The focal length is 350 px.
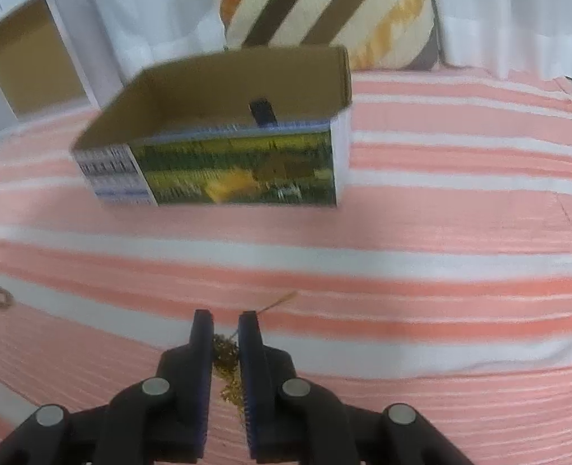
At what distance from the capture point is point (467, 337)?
0.20 meters

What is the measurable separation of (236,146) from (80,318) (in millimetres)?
198

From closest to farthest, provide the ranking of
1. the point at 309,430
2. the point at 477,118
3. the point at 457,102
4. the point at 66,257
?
the point at 309,430, the point at 66,257, the point at 477,118, the point at 457,102

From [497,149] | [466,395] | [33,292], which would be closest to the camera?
[466,395]

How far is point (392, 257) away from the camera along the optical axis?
260 mm

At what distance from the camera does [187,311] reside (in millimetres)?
247

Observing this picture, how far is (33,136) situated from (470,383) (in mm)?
866

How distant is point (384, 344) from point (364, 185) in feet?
0.54

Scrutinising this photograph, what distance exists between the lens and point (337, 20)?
47.6 centimetres

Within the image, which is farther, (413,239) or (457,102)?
(457,102)

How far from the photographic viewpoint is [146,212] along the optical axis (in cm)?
33.6

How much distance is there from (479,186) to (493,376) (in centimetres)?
19.3

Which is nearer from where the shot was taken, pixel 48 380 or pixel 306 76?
pixel 48 380

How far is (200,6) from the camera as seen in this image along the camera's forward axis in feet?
1.79

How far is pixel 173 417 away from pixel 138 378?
16.8 cm

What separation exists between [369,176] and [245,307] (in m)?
0.18

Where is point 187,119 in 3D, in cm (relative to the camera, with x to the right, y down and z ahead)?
(-14.3, -16.9, 47.5)

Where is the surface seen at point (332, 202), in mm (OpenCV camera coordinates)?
(41, -26, 303)

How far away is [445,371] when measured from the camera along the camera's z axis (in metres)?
0.19

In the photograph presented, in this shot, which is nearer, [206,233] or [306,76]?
[206,233]

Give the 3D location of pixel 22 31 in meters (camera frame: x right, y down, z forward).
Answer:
(-0.633, -0.515, 0.557)

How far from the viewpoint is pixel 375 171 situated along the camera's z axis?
33.9 cm

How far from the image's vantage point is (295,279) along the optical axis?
0.844 feet
